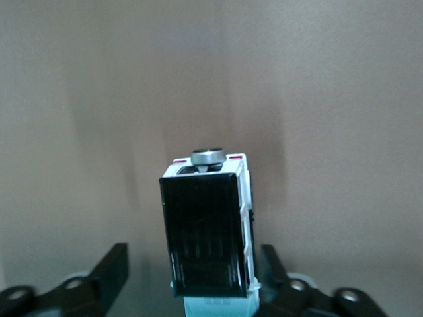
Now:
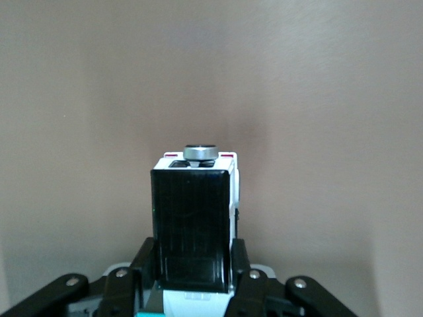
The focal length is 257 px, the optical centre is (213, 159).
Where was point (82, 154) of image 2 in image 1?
[87, 148]
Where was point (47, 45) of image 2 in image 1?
[41, 15]
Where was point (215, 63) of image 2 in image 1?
[250, 26]
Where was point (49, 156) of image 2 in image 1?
[48, 152]
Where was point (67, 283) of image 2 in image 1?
on the gripper
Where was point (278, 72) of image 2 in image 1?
[333, 34]
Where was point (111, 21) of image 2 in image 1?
out of view
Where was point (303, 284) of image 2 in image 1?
on the gripper
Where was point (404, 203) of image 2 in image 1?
out of view
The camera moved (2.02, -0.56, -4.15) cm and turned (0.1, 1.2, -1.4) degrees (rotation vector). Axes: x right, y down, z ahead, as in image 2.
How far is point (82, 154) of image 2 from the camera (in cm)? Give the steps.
Match in image 1: (87, 148)
Lens distortion: small
Without the rotation = (87, 148) rotated by (-0.1, -1.2, 1.4) degrees = (81, 145)
Parallax in y = 145 - 154 = -9 px, too small to triangulate
Depth by eye ≈ 22.1 cm
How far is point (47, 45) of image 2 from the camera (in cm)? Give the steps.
Match in image 1: (41, 15)
Lens distortion: small
Without the rotation = (41, 15) rotated by (-0.1, -1.2, 1.4) degrees = (37, 9)
Parallax in y = 9 - 45 = -36 px
Pixels from centre = 9 - 159 = -150 px
Depth = (focal length * move down - pixels from centre * move ahead) / parallax = (257 * (-0.56) - (-150) * (-4.15)) / (-36) = (-143.92 - 622.5) / (-36) = -766.42 / (-36) = 21.3 cm
